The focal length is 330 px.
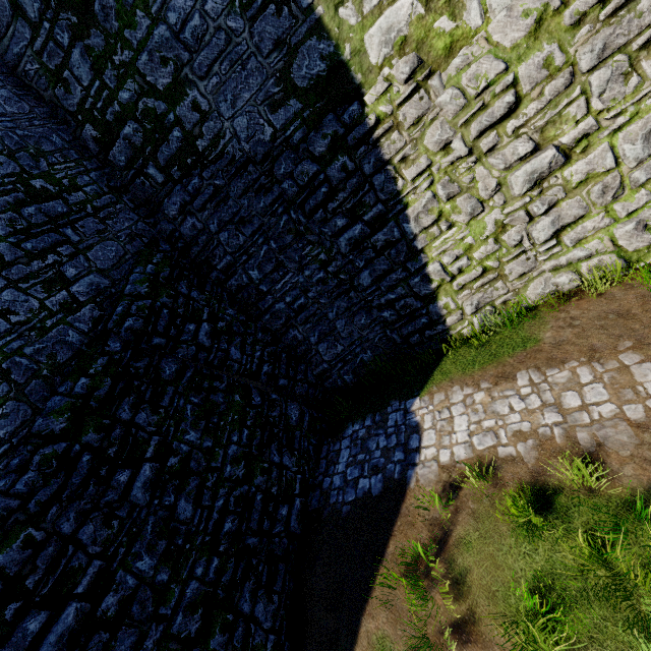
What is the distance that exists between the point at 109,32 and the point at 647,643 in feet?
40.2

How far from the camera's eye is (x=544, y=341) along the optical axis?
20.5 ft

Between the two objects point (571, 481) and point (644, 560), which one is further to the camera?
point (571, 481)

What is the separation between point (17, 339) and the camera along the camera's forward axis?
17.7ft

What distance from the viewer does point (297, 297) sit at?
859 centimetres

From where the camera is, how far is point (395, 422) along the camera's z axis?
23.7ft

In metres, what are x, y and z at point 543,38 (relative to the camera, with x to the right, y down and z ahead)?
(3.53, -4.65, 5.27)

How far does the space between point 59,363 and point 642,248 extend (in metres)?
10.8

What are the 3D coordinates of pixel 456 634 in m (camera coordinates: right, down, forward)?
(1.68, 3.98, 4.20)

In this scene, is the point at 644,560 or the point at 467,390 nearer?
the point at 644,560

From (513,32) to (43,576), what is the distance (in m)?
10.5

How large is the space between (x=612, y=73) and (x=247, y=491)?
9.62 meters

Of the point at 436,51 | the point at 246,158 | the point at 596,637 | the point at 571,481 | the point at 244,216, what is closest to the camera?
the point at 596,637

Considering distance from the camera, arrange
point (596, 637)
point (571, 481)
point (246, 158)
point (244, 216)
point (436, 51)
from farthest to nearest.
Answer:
1. point (244, 216)
2. point (246, 158)
3. point (436, 51)
4. point (571, 481)
5. point (596, 637)

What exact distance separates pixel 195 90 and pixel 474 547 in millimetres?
9759

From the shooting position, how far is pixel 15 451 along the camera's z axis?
4.81m

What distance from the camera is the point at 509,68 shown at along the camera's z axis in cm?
555

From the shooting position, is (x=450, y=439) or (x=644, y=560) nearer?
(x=644, y=560)

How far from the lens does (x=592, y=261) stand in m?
6.39

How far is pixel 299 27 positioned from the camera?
6027 millimetres

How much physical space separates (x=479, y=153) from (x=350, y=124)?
2601 mm

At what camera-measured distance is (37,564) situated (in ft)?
13.7

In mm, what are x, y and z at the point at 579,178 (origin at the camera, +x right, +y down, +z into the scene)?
(4635, -2685, 5945)
